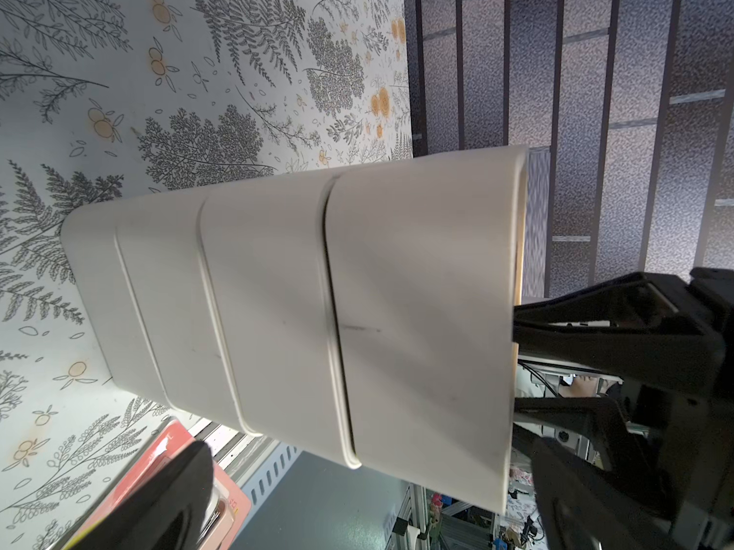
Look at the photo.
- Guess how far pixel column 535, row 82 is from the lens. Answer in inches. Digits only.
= 25.2
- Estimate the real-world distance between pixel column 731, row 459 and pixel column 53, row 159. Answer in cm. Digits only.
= 33.2
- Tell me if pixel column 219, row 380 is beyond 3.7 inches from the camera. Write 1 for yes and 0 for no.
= 1
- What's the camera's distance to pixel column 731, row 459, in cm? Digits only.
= 11.3
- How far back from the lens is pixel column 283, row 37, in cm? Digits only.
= 34.3
